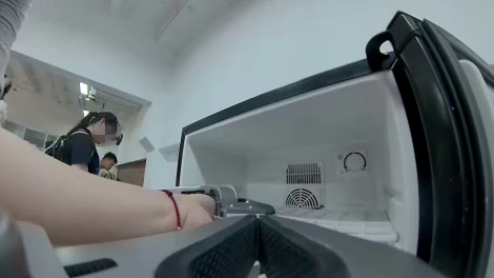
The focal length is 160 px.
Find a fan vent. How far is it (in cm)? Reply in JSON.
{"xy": [300, 198], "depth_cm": 35.8}
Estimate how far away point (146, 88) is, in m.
1.925
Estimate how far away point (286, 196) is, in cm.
38.1
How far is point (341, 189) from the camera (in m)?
0.309
